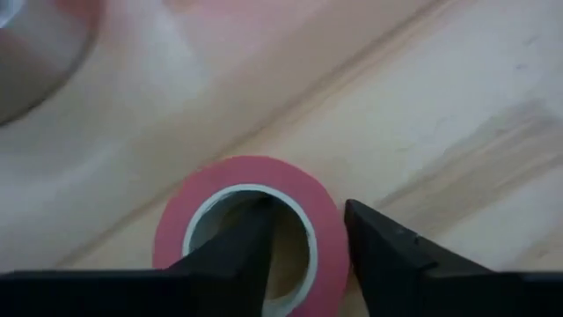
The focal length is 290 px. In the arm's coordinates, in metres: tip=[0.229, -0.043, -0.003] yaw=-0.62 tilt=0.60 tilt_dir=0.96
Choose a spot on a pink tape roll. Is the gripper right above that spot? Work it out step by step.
Pink tape roll: pixel (251, 171)
Going straight down, the gripper lands at: (310, 211)
Error right in the picture ≈ -0.022 m
Error up in the picture ≈ 0.012 m
Picture right, in the arm's axes = (cos(yaw), sin(yaw)) = (cos(-0.62), sin(-0.62)) = (0.814, -0.581)
Picture up, in the arm's axes = (-sin(yaw), cos(yaw)) = (0.581, 0.814)
Move = error right × picture right + error up × picture up = -0.022 × (0.814, -0.581) + 0.012 × (0.581, 0.814) = (-0.011, 0.023) m
Target = tip + move = (0.229, -0.043) + (-0.011, 0.023) = (0.218, -0.020) m
Length of the move = √((-0.011)² + 0.023²) = 0.025 m
Lined up (within 0.02 m)? 0.025 ≥ 0.02, so no
